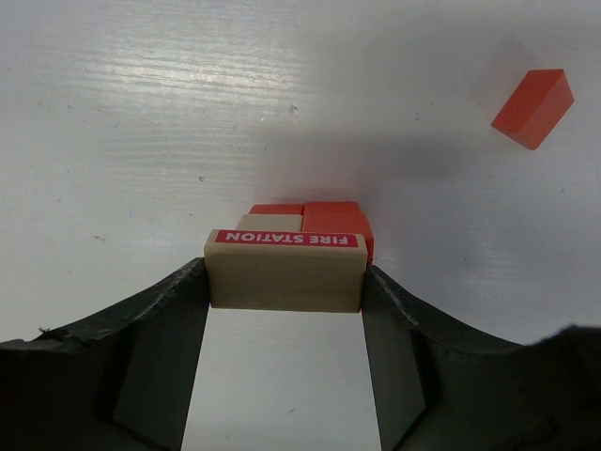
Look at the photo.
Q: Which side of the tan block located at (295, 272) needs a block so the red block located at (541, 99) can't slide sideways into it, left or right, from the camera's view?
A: right
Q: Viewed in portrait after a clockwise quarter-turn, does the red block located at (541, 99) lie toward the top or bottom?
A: bottom
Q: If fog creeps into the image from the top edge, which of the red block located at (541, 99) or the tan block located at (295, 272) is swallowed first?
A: the red block
